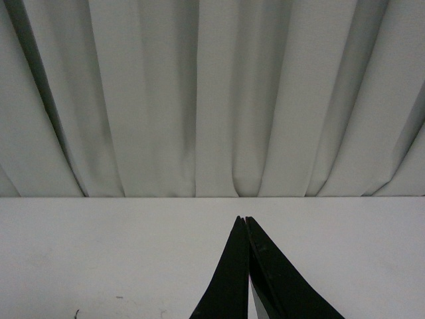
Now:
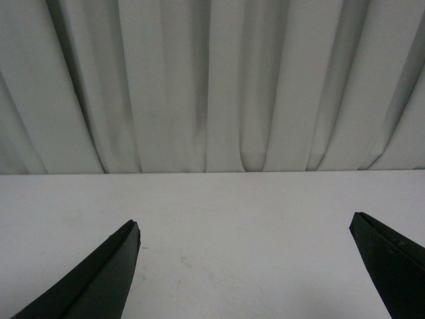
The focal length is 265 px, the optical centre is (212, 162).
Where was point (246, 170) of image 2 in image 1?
[239, 195]
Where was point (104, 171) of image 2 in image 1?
[83, 194]
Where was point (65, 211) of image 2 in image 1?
[33, 245]
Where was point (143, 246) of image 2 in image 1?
[117, 295]
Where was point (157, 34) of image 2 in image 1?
[136, 48]
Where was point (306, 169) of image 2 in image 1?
[306, 194]
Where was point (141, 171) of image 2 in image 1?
[123, 195]
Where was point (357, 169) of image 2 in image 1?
[361, 195]
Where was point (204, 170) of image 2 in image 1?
[194, 195]
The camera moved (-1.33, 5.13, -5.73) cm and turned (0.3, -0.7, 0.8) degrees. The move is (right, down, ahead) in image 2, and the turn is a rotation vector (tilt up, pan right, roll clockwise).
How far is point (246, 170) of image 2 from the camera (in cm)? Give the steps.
Same point in image 1: (239, 195)
Lens distortion: small
Without the rotation = (239, 195) rotated by (-0.3, 0.7, -0.8) degrees = (243, 196)
Shift in y = 196 − 170 = 26 px
Pixels from centre = 196 − 162 = 34 px
Depth = (focal length × move down − pixels from centre × move ahead) ÷ shift = (265 × 5.13 − 34 × (-5.73)) ÷ 26 = (1359.45 − (-194.82)) ÷ 26 = 1554.27 ÷ 26 = 59.8 cm
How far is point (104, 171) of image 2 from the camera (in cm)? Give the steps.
Same point in image 1: (83, 194)
Lens distortion: small
Without the rotation = (83, 194) rotated by (-0.3, 0.7, -0.8) degrees = (87, 197)
Shift in y = 197 − 171 = 26 px
Pixels from centre = 197 − 162 = 35 px
Depth = (focal length × move down − pixels from centre × move ahead) ÷ shift = (265 × 5.13 − 35 × (-5.73)) ÷ 26 = (1359.45 − (-200.55)) ÷ 26 = 1560 ÷ 26 = 60.0 cm
